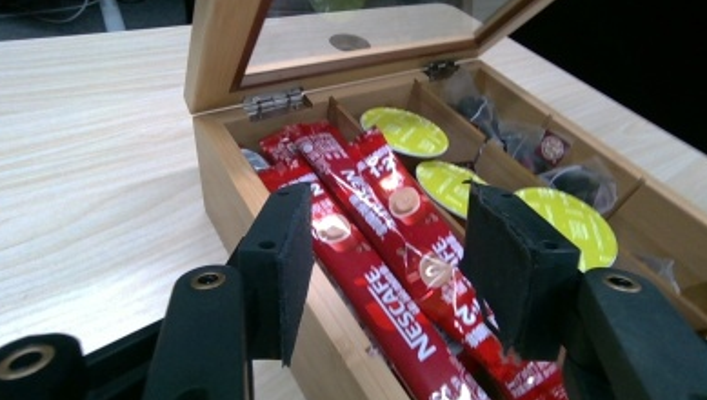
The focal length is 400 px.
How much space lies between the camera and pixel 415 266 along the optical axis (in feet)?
0.53

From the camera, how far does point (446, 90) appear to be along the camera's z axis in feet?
0.89

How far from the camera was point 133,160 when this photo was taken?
278 millimetres

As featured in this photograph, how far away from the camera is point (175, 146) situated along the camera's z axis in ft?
0.97

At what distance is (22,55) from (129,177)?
0.19m

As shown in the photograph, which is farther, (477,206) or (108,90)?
(108,90)

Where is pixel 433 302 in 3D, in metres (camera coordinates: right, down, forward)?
(0.032, 0.041, 0.156)

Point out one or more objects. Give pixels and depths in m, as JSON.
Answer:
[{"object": "sticks", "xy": [400, 313], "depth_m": 0.152}, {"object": "pods", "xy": [406, 131], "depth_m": 0.225}]

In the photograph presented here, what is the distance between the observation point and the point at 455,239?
178 millimetres

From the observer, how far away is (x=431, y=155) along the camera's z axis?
21.5cm

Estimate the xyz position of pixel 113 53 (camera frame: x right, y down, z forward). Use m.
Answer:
(-0.226, -0.138, 0.370)

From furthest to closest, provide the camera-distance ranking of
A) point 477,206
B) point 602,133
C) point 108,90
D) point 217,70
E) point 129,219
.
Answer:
point 602,133, point 108,90, point 129,219, point 217,70, point 477,206

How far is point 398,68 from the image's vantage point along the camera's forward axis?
0.27 m

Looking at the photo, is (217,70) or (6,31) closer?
(217,70)

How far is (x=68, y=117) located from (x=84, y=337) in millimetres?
187

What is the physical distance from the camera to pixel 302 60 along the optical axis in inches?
8.33

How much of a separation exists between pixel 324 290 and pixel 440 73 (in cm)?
20.1

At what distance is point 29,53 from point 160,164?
0.635ft
